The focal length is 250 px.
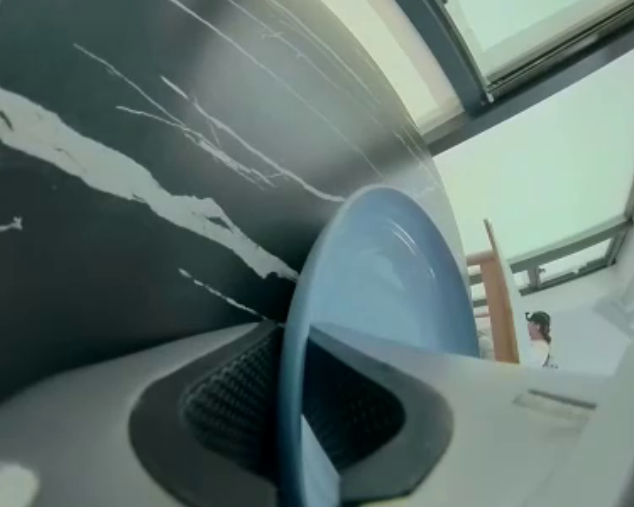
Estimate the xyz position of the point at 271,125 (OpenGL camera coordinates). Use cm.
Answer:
(-2.9, 8.3, -15.1)

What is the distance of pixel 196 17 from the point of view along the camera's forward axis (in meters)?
0.12

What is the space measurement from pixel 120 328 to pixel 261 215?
0.08 meters

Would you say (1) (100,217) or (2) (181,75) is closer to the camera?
(1) (100,217)

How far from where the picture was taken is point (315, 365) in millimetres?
102

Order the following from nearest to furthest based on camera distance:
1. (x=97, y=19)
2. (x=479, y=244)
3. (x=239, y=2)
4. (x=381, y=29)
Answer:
(x=97, y=19), (x=239, y=2), (x=381, y=29), (x=479, y=244)

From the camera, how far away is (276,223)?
0.441ft

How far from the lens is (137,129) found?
8.4 centimetres

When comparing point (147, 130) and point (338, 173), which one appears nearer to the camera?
point (147, 130)

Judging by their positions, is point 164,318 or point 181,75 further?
point 181,75

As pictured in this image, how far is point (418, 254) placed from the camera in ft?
0.68

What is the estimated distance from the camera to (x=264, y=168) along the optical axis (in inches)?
5.39

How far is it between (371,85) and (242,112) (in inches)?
12.95

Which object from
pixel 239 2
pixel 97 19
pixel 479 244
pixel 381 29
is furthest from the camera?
pixel 479 244

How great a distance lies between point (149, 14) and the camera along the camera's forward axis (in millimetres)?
91

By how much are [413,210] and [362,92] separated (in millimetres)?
231

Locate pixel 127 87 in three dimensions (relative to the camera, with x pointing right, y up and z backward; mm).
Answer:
(-86, 73, -81)

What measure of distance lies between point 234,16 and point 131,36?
0.12 metres

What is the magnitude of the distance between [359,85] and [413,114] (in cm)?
68.6

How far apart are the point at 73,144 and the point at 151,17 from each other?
106 millimetres

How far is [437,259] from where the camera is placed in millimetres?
221

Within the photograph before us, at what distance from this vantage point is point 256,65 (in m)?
0.16

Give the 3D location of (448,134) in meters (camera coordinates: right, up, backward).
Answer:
(0.502, 0.419, -0.839)
